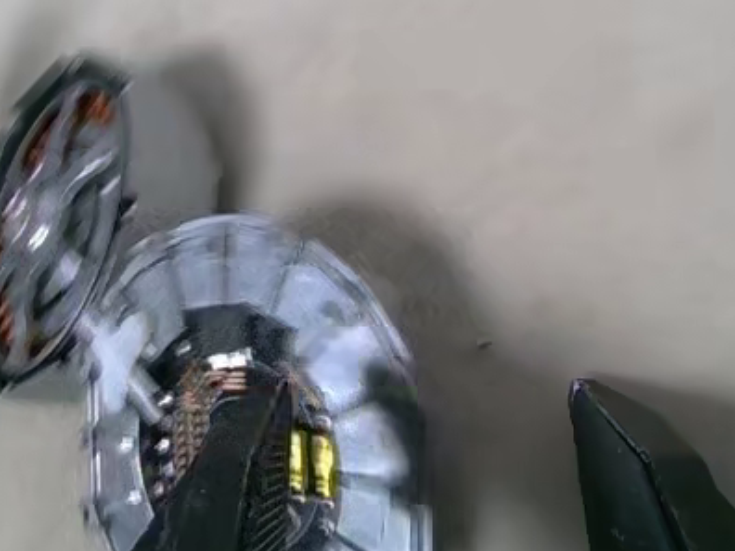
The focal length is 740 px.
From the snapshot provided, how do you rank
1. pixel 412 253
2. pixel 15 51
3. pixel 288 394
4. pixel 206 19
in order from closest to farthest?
pixel 288 394, pixel 412 253, pixel 206 19, pixel 15 51

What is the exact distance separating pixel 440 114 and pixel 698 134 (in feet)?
0.148

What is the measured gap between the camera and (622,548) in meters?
0.078

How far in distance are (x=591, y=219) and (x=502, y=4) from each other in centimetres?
4.5

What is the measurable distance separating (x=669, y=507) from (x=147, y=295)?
9.1cm

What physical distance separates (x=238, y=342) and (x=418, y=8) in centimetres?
7.3

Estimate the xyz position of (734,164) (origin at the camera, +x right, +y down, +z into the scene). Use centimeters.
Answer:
(4.8, -1.5, 9.8)

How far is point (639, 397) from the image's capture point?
98 millimetres

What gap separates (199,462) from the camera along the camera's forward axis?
78mm

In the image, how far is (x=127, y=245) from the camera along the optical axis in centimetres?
15.4

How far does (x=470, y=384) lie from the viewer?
11.5cm

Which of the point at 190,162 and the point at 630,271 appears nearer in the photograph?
the point at 630,271

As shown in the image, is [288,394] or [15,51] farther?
[15,51]

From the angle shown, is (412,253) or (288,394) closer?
(288,394)

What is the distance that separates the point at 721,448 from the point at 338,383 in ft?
0.165

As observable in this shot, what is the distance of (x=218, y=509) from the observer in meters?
0.071

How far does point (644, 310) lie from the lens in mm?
100

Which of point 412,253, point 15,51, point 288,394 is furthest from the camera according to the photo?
point 15,51

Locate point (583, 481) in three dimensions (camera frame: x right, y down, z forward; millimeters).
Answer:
(25, 24, 86)

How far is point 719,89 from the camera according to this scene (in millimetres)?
101

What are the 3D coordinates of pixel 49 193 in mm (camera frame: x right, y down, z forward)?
(-70, -18, 160)

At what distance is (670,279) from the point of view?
9.9 centimetres

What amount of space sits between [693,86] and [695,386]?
1.64 inches
